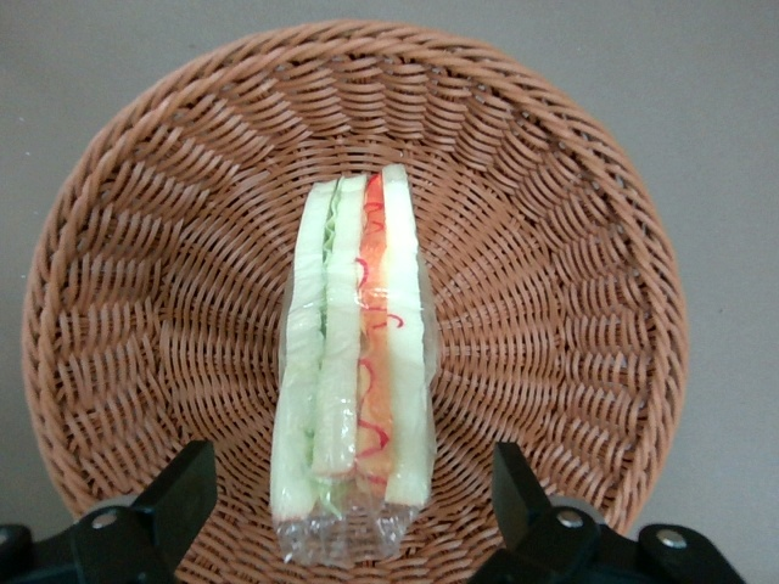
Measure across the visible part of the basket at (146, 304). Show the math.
Real span ≈ 28.7 cm
Opposite edges: (24, 302), (684, 302)
Span in the image = 684 − 24 = 660 px
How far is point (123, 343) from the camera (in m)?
0.24
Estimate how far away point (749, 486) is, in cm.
28.0
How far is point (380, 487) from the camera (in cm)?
13.9
